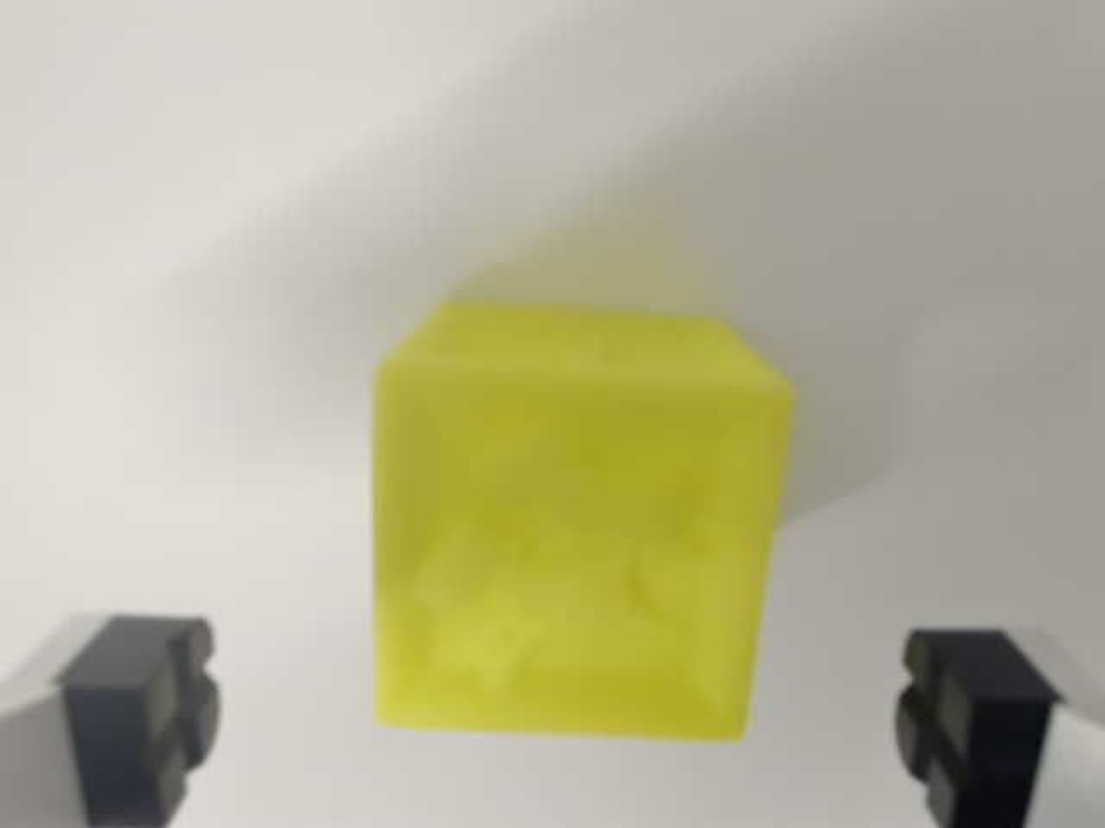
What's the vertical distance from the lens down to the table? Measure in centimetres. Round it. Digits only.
16
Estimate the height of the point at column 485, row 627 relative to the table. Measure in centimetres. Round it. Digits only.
5
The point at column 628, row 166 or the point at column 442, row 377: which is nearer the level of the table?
point at column 628, row 166
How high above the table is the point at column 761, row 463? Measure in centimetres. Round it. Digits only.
5
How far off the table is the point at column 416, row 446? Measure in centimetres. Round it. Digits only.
5
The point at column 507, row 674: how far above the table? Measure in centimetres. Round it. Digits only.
5
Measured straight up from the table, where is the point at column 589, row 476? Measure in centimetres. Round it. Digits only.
5
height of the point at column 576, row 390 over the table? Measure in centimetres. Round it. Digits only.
5
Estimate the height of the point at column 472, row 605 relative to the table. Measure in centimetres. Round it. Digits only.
5
